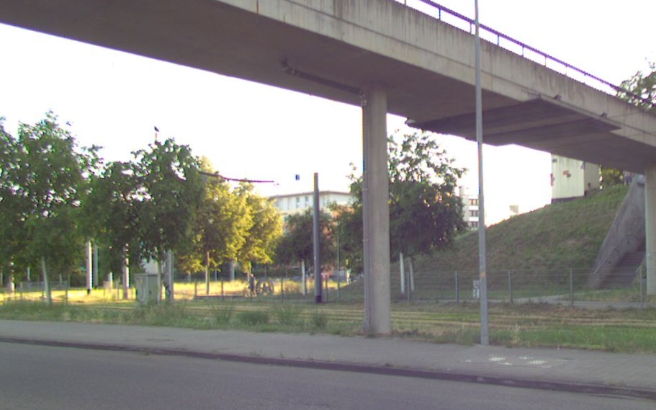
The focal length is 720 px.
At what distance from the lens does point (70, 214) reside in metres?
27.9

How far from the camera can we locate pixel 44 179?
93.3 feet

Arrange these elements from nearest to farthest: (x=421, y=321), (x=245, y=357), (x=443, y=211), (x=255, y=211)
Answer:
1. (x=245, y=357)
2. (x=421, y=321)
3. (x=443, y=211)
4. (x=255, y=211)

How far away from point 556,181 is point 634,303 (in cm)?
2105

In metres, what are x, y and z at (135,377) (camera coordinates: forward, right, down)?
(11.48, -3.02, 2.66)

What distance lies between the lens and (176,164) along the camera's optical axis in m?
25.2

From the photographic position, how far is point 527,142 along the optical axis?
24595mm

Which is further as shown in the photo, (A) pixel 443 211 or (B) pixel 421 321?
(A) pixel 443 211

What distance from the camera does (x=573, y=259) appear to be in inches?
1509

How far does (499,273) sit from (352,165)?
10.5 metres

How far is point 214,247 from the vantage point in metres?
55.4

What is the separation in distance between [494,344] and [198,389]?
6358mm

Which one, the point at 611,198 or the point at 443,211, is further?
the point at 611,198

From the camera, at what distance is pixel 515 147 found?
2570 cm

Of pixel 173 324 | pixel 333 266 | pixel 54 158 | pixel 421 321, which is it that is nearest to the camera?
pixel 173 324

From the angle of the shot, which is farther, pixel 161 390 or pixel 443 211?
pixel 443 211

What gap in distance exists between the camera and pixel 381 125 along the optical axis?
1746 cm

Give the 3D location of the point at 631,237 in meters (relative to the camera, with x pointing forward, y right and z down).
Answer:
(40.78, 17.85, 1.83)

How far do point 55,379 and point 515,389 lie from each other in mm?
6958

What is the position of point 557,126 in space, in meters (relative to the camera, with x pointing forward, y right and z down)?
(22.27, 7.24, -2.40)

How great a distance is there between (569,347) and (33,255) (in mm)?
21231

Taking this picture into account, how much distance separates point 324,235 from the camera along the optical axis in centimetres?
4188

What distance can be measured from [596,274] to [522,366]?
28271mm
